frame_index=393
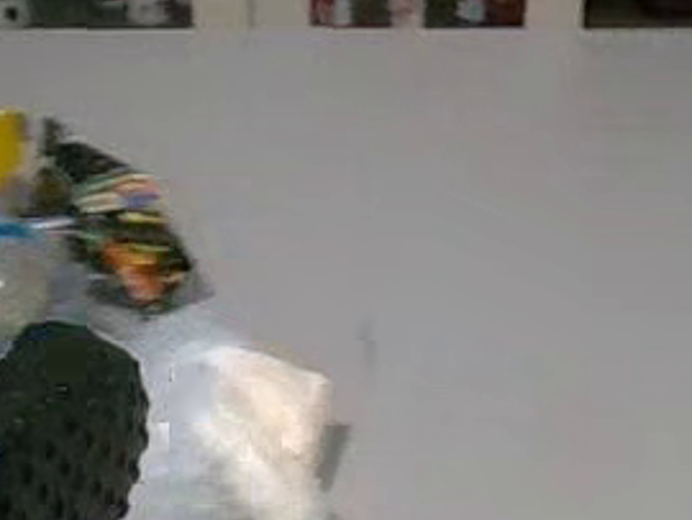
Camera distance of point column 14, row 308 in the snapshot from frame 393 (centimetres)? I'd say 30.5 centimetres.
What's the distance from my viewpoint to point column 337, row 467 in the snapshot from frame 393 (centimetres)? Somewhere near 28.5 centimetres.
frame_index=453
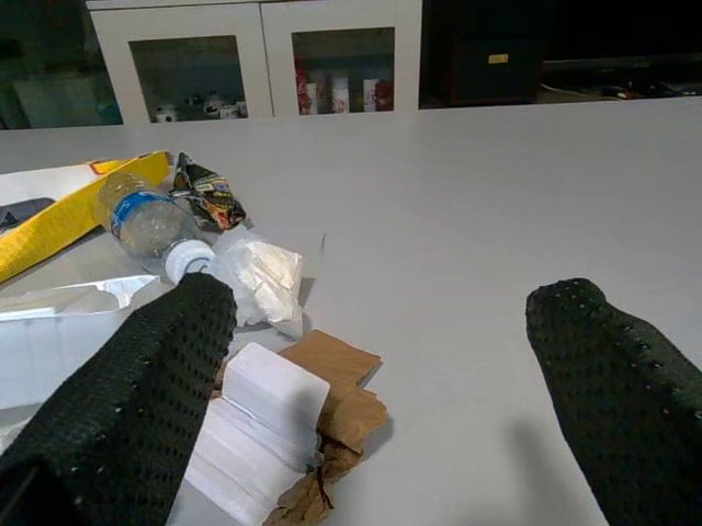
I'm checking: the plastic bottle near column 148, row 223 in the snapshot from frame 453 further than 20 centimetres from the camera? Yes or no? yes
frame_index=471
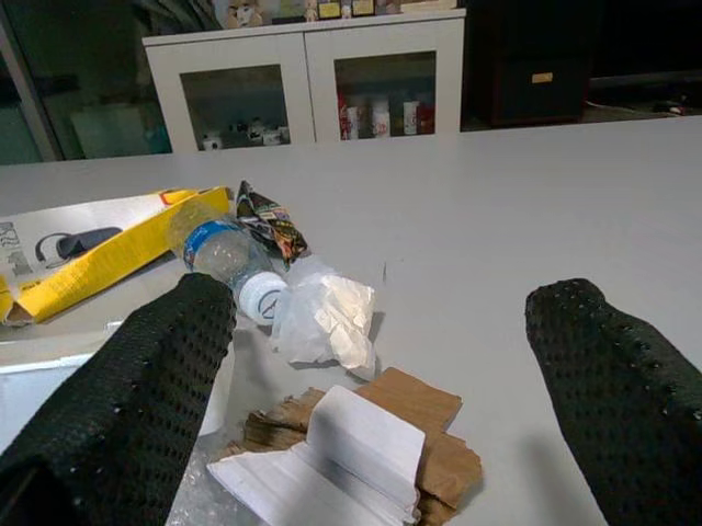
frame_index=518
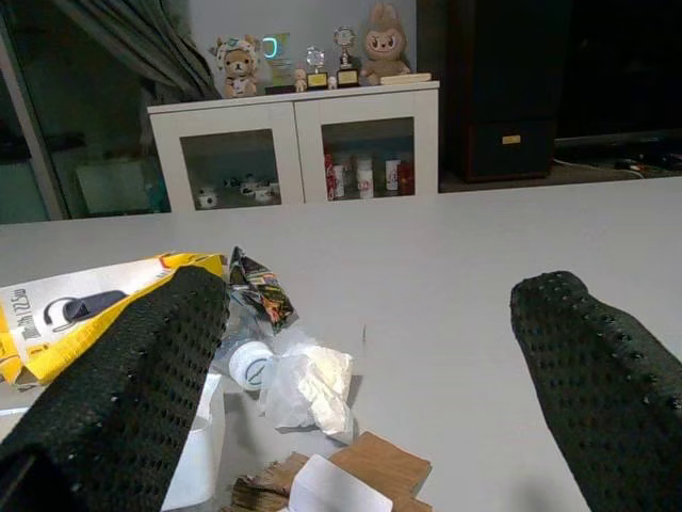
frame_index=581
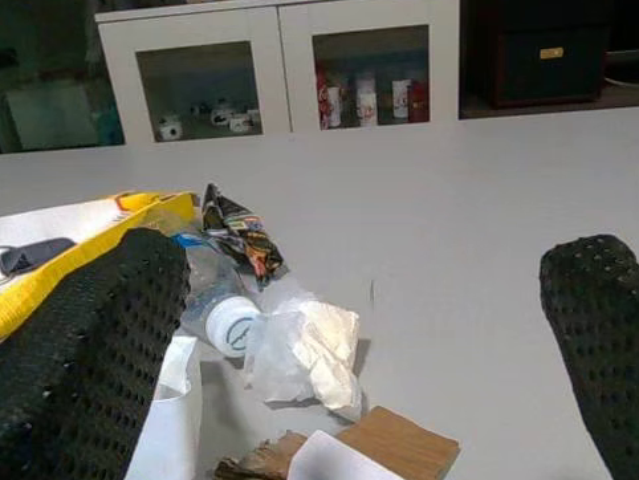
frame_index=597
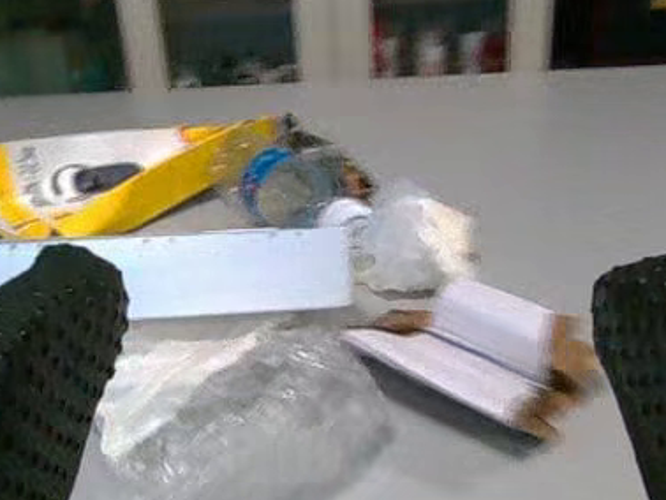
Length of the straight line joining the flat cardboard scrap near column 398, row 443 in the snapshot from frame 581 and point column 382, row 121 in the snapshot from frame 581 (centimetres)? They're about 102.9 centimetres apart.
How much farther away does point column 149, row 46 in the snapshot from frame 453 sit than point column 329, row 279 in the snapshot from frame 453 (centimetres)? The gap is 71.7 centimetres.
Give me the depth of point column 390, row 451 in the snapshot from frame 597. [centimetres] 24.8 centimetres from the camera.
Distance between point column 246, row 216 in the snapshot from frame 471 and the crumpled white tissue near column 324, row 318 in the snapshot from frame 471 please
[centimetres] 14.5 centimetres or so.
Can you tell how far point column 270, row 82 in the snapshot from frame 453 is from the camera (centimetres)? Close to 105.7 centimetres.
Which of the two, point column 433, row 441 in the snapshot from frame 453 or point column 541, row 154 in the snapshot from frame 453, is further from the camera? Point column 541, row 154 in the snapshot from frame 453 is the more distant one.
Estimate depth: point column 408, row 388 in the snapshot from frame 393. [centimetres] Its depth is about 31.6 centimetres.
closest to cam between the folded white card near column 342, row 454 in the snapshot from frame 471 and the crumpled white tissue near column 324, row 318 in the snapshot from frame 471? That's the folded white card.
